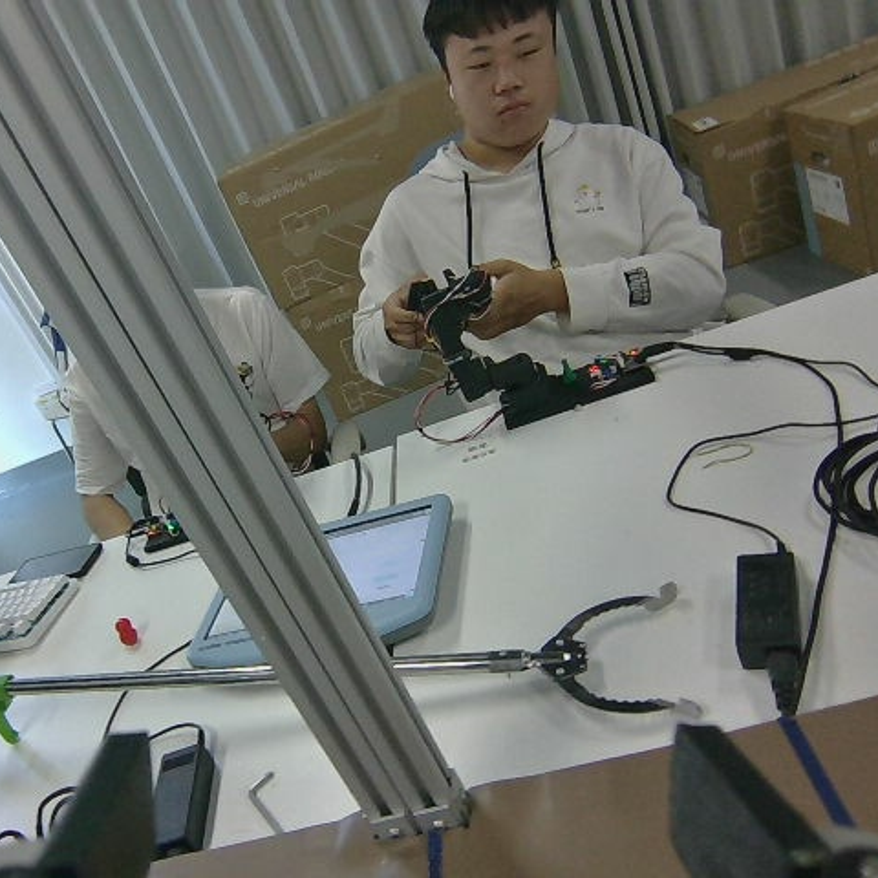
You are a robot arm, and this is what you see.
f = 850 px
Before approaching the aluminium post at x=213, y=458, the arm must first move 80 millimeters left and 17 millimeters up.
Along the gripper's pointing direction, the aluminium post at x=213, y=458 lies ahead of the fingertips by 278 millimeters.
